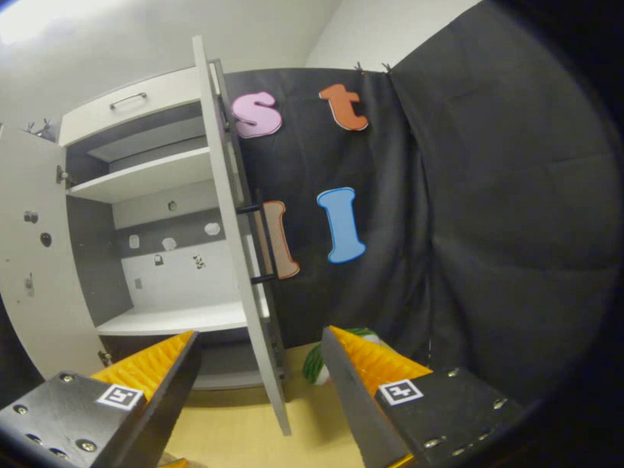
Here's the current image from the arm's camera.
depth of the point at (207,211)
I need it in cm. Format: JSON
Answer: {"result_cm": 76.4}
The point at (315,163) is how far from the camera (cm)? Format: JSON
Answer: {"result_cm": 91.2}
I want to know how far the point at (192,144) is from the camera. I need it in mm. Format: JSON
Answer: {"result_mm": 743}
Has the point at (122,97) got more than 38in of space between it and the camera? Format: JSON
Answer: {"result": false}
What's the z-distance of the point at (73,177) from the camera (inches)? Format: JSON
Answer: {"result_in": 17.3}
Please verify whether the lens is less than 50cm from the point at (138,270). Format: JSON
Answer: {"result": false}
